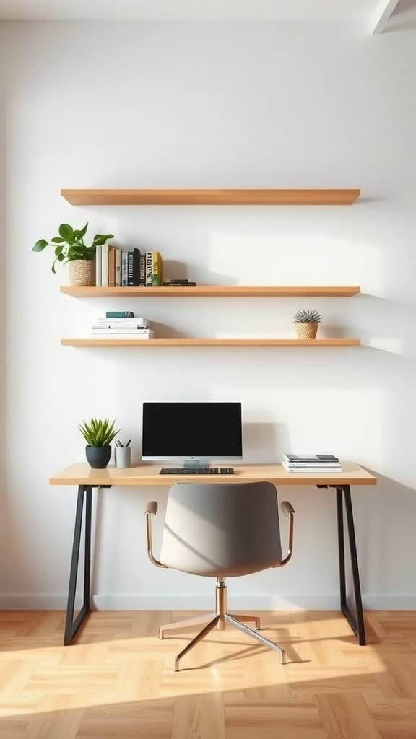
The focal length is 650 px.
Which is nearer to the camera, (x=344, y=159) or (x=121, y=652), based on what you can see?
(x=121, y=652)

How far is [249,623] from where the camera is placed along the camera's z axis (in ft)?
10.5

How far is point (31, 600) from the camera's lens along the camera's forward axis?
11.3 feet

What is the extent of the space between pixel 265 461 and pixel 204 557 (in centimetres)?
92

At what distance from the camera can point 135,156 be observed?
3.47 m

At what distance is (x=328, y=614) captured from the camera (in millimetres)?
3361

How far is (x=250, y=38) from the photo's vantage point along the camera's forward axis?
3.47m

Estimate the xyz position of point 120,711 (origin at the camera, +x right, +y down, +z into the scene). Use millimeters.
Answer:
(-317, 1249, 2385)

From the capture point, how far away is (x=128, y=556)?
3.46 meters

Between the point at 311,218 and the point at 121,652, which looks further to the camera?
the point at 311,218

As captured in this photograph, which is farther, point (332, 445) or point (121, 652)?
point (332, 445)

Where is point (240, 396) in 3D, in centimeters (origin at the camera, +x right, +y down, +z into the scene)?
(17, 14, 346)

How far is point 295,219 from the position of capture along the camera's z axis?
3.46 metres

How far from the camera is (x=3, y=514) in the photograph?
11.4 ft

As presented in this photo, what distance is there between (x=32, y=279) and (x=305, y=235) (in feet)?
4.81

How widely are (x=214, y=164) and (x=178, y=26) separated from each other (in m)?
0.76

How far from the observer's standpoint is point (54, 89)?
3.46 m

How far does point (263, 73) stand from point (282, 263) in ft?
3.32

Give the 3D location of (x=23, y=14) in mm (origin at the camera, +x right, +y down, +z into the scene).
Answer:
(-956, -1839, 3391)

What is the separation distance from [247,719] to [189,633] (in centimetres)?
77

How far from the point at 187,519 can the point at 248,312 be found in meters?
1.27
